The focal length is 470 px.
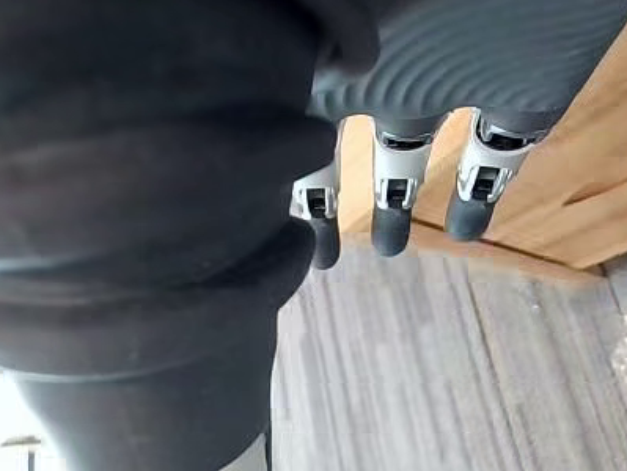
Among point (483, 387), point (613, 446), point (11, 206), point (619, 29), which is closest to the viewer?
point (11, 206)

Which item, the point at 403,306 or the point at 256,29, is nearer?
the point at 256,29

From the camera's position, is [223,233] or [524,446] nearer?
[223,233]

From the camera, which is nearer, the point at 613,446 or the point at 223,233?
the point at 223,233

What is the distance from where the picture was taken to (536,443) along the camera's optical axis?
1.971 feet

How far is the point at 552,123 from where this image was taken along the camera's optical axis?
0.11 m

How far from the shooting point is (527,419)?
24.24 inches

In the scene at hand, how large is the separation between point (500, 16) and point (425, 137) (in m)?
0.06

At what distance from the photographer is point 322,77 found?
0.07m

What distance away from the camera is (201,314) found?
0.06 m

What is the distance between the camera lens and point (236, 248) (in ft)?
0.20

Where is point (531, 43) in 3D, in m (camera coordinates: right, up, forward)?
(0.036, 0.032, 0.080)

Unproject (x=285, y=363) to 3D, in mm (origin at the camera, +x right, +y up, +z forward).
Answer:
(-63, -296, 1067)

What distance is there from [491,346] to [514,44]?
2.190 ft

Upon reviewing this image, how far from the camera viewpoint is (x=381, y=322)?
33.59 inches

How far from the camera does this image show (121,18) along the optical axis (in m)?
0.04

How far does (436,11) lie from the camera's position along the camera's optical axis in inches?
2.78

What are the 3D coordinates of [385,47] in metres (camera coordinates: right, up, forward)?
(0.012, 0.030, 0.078)

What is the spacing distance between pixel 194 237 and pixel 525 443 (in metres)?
0.70

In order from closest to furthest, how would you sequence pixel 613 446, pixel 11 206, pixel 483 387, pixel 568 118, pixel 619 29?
pixel 11 206
pixel 619 29
pixel 568 118
pixel 613 446
pixel 483 387

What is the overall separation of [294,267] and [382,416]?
2.701 feet

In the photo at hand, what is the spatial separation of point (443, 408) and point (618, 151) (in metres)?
0.54
